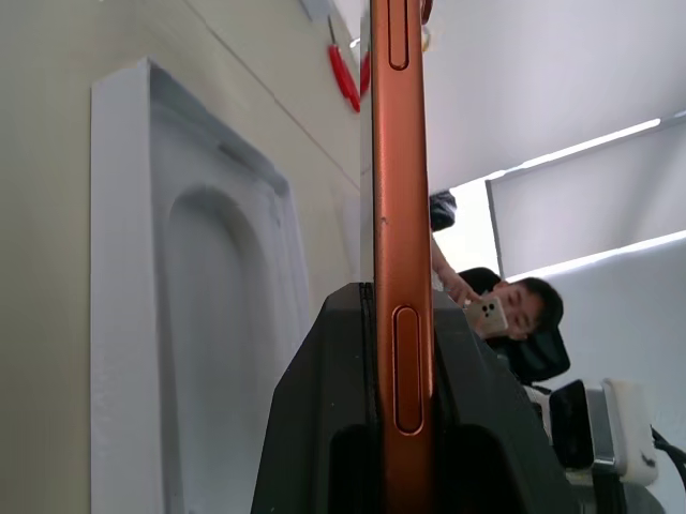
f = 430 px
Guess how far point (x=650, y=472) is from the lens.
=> Estimated at 183 mm.
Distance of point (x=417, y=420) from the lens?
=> Approximately 61 mm.
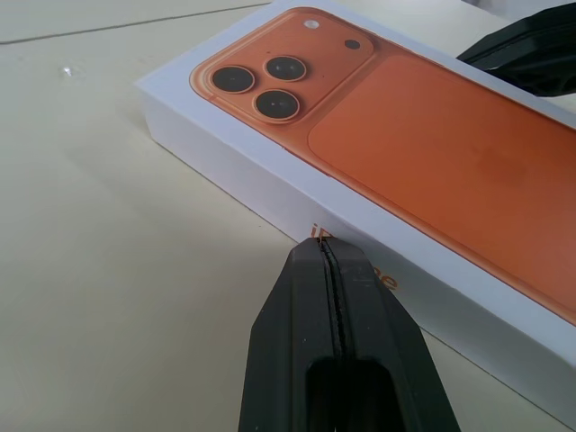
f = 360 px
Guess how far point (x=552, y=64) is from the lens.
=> Estimated at 125 mm.
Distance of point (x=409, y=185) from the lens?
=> Approximately 97 mm.
